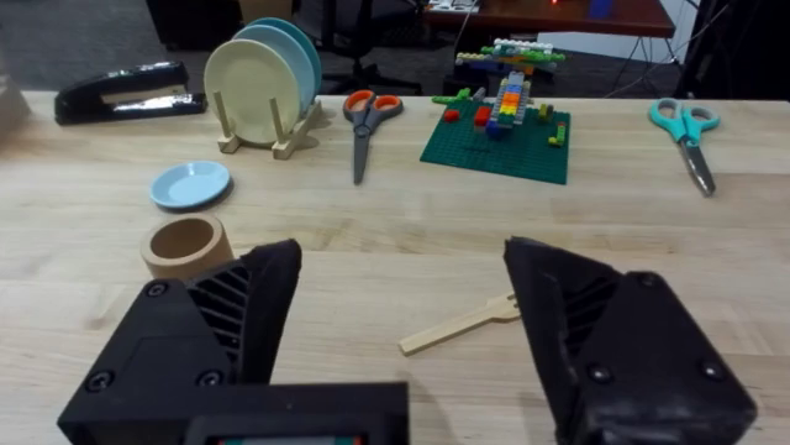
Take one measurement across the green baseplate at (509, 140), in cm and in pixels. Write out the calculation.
Actual size ≈ 15.6 cm
Edge pixels: (435, 130), (567, 149)
Size in the image = √((567 - 435)² + (149 - 130)²) = 133 px
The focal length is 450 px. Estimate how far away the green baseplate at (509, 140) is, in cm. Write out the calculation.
Distance from the camera = focal length · actual size / size in the image = 450 · 15.6 / 133 = 52.8 cm
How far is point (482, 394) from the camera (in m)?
0.300
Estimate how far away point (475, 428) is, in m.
0.283
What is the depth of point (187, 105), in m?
0.601
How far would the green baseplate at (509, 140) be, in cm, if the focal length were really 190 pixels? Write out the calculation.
Distance from the camera = focal length · actual size / size in the image = 190 · 15.6 / 133 = 22.3 cm
